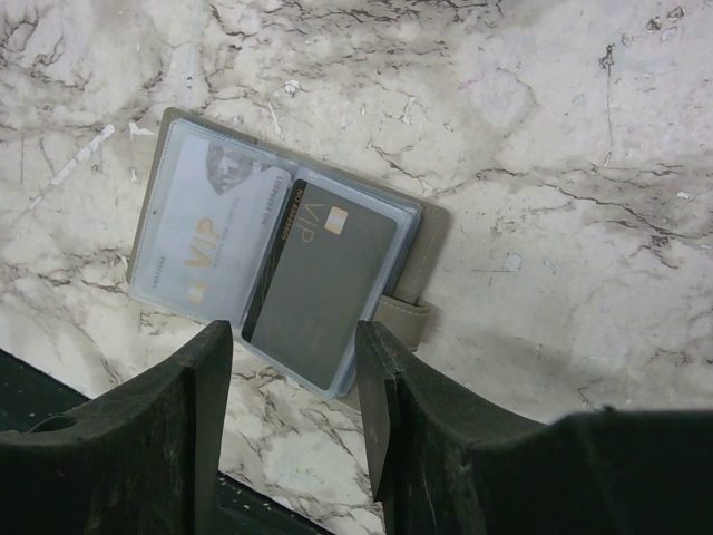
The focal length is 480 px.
Question: Slicing the image top to bottom at a point between the pale VIP card at pixel (228,188) and the dark grey VIP card at pixel (341,234), would the pale VIP card at pixel (228,188) be in the left or right half?
(a) right
(b) left
Answer: (b) left

Question: In the camera image, which one lacks the other on its left side: the dark grey VIP card at pixel (341,234) or the pale VIP card at pixel (228,188)?
(a) the pale VIP card
(b) the dark grey VIP card
Answer: (a) the pale VIP card

